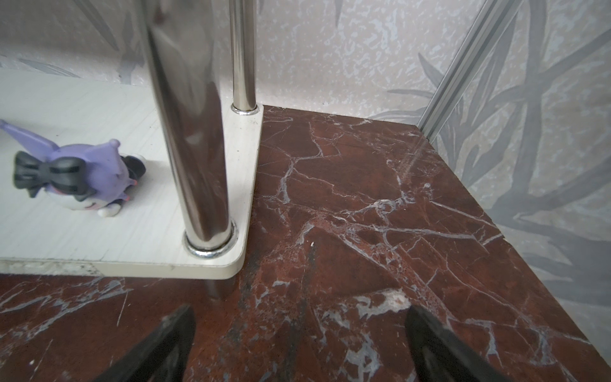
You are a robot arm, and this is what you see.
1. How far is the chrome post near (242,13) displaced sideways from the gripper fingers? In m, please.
0.043 left
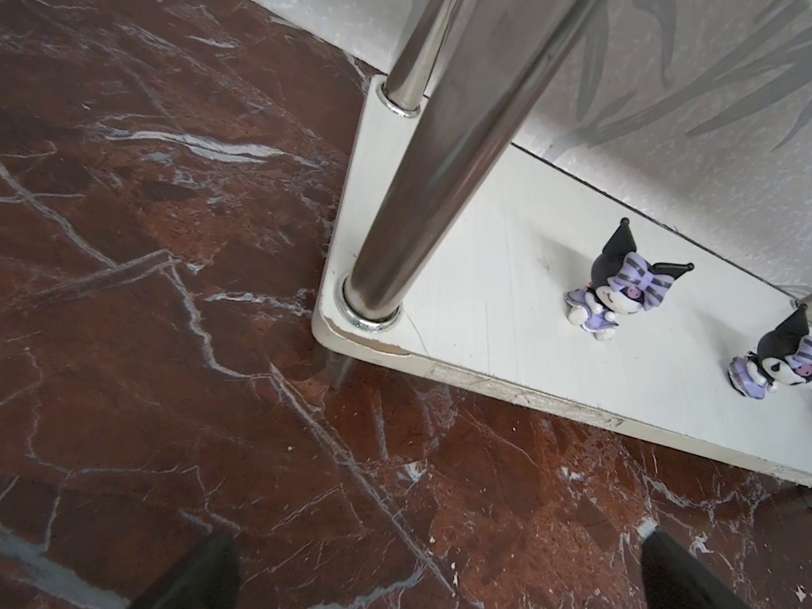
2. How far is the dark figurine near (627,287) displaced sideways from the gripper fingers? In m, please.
0.100 right
